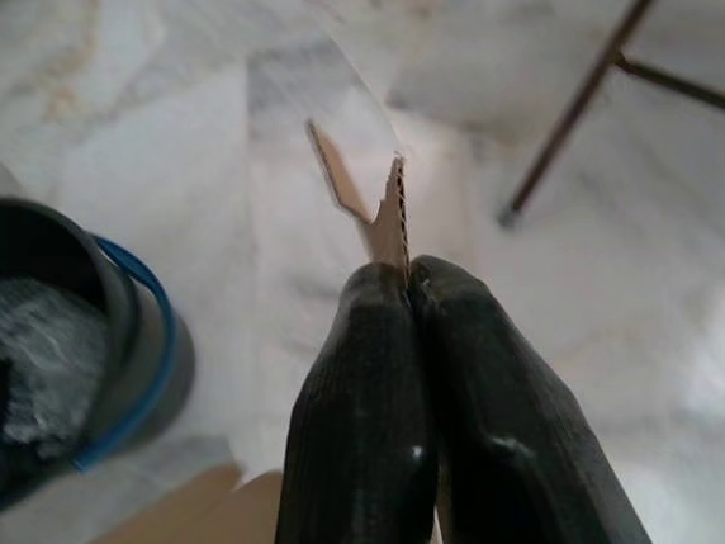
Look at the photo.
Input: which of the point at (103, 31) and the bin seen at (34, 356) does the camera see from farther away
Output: the point at (103, 31)
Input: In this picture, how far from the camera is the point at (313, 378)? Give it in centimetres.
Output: approximately 6.3 centimetres
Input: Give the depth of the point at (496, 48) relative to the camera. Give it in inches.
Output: approximately 32.2 inches
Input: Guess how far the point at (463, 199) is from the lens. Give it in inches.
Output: approximately 29.6 inches
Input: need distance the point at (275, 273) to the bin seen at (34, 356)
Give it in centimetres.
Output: approximately 30.9 centimetres
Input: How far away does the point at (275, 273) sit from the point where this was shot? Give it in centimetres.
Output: approximately 73.1 centimetres
